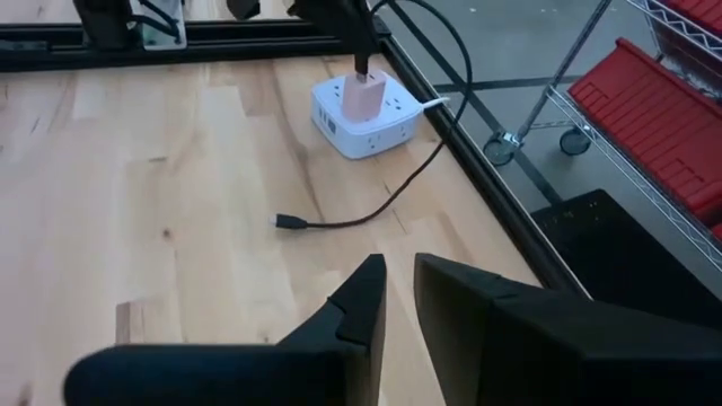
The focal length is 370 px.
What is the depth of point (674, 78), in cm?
100.7
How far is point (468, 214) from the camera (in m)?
0.392
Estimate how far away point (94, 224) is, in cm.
31.8
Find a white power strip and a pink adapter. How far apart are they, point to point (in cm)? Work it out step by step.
White power strip: at (367, 124), depth ≈ 39.4 cm
Pink adapter: at (362, 97), depth ≈ 37.6 cm
Offset across the image ≈ 2.4 cm
Depth offset = 39.4 − 37.6 = 1.8 cm
Straight-line distance = √(offset across the image² + depth offset²) = √(2.4² + 1.8²) = 3.0 cm
